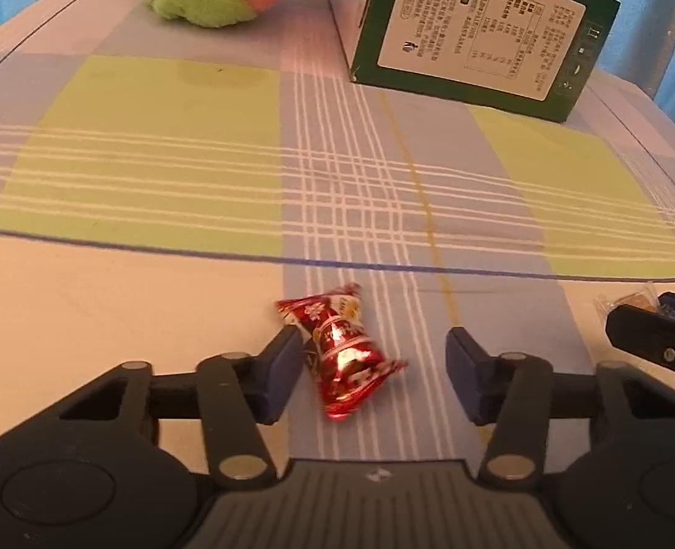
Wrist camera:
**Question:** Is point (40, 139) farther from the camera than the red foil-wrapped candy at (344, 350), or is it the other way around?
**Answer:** Point (40, 139) is farther.

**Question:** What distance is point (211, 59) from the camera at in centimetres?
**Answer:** Roughly 30.3 cm from the viewpoint.

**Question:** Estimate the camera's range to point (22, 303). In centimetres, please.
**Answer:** It's 15.7 cm away.

